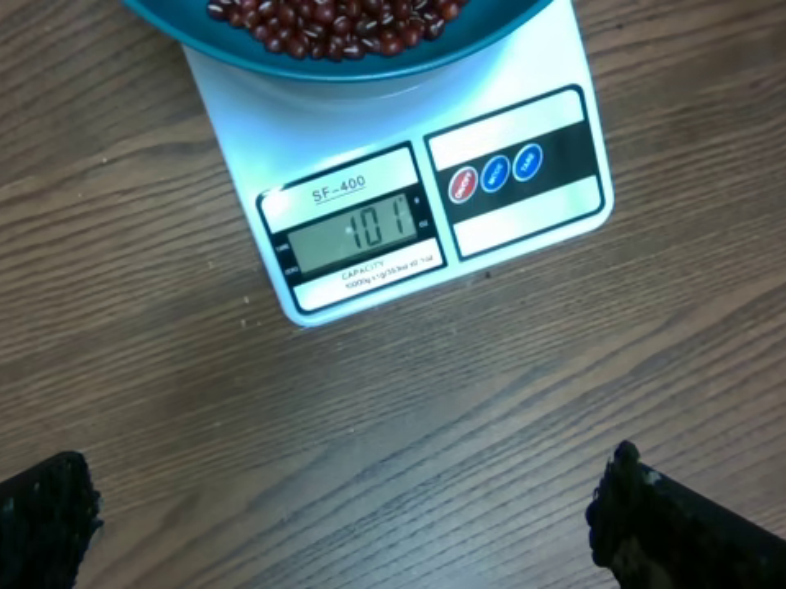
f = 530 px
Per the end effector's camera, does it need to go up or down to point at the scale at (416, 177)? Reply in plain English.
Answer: In image space, the end effector points at the scale after moving up.
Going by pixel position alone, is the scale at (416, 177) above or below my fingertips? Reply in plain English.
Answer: In the photo, the scale at (416, 177) is above the fingertips.
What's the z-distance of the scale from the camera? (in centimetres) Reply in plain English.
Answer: The scale appears at a camera distance of 22.2 cm.
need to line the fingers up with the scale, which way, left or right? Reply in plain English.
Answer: With the gripper as reference, the scale sits to the right.
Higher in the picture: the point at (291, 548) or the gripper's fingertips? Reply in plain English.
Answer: The gripper's fingertips are higher in the picture.
